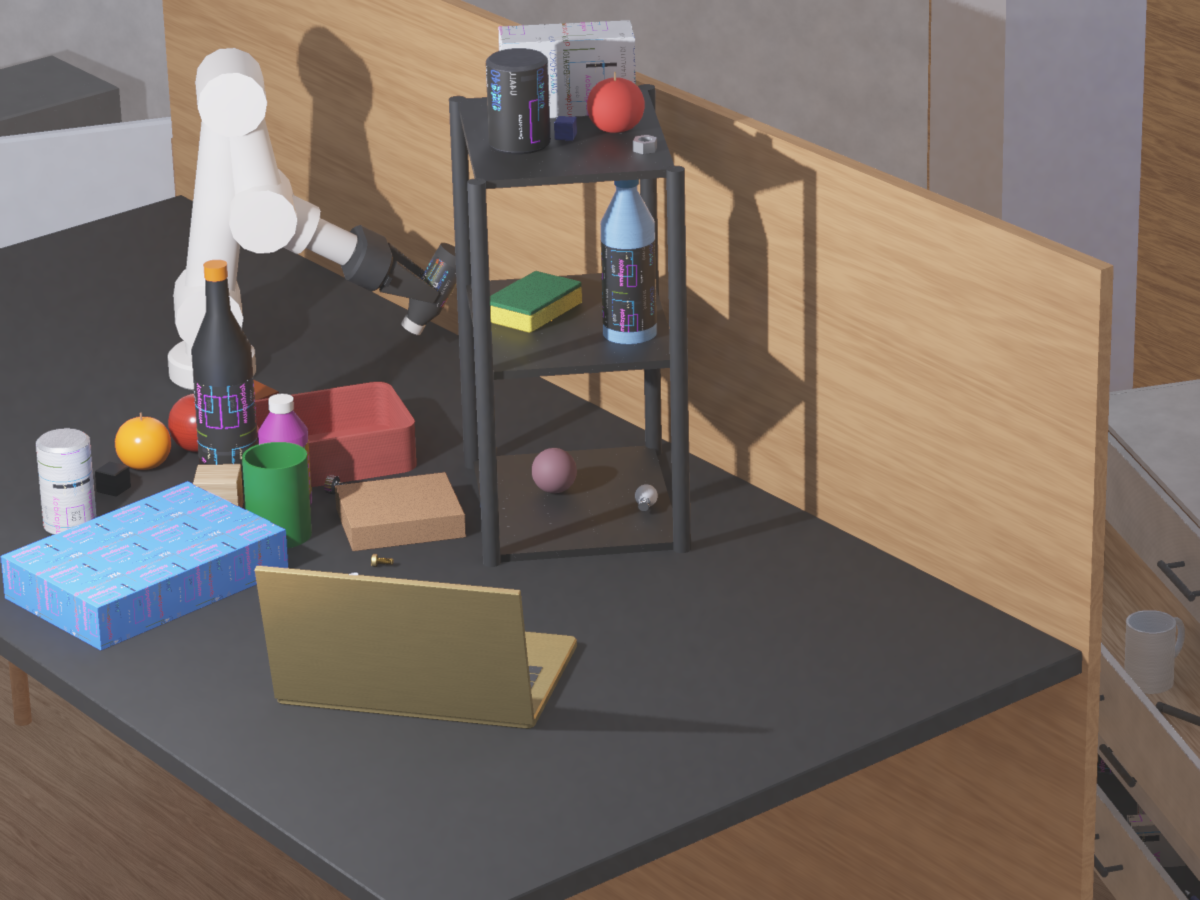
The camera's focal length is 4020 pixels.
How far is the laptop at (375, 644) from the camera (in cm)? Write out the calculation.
Real size ≈ 35.9 cm
Edge pixels: (265, 633), (566, 663)
Size in pixels = √((566 − 265)² + (663 − 633)²) = 302 px
Distance from the camera = focal length × real size ÷ size in pixels = 4020 × 35.9 ÷ 302 = 477.9 cm
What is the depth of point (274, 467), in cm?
499.8
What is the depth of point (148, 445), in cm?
513.7
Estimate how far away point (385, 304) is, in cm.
564.3
